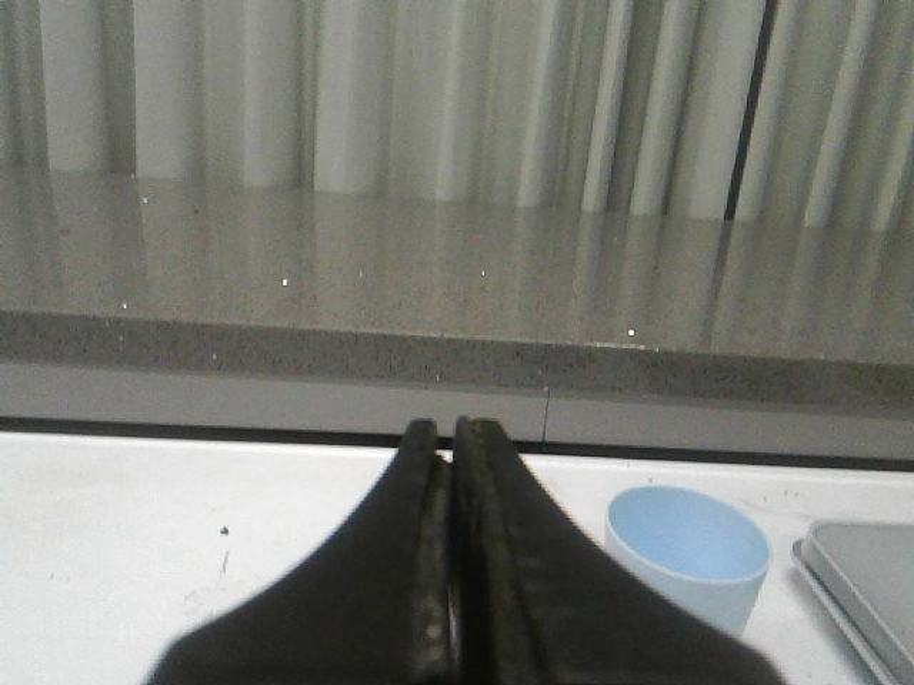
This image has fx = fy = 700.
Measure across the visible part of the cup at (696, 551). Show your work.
Actual size ≈ 7.6 cm
Opposite edges: (610, 505), (760, 586)
Size in pixels = sqrt((760 - 610)^2 + (586 - 505)^2) = 170 px
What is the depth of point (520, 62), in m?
1.02
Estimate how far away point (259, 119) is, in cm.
106.8
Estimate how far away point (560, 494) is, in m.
0.51
